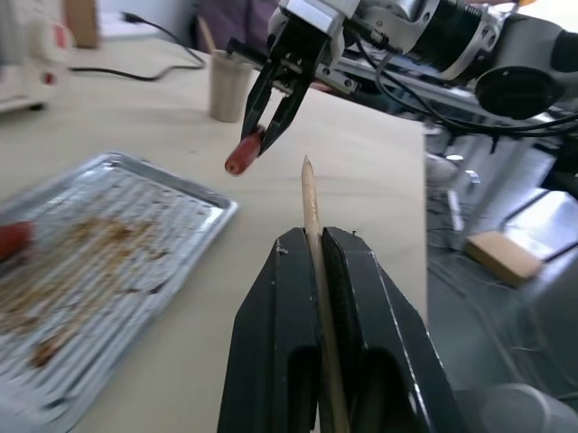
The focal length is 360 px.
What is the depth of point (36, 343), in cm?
18.3
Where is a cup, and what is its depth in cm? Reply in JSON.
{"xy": [229, 72], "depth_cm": 45.6}
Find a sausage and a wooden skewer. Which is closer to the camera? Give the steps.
Sausage: at (14, 234), depth ~ 21.9 cm
Wooden skewer: at (331, 379), depth ~ 6.6 cm
Depths: 6.6 < 21.9
Closer to the camera: wooden skewer
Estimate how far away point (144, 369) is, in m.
0.187
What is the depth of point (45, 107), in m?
0.416
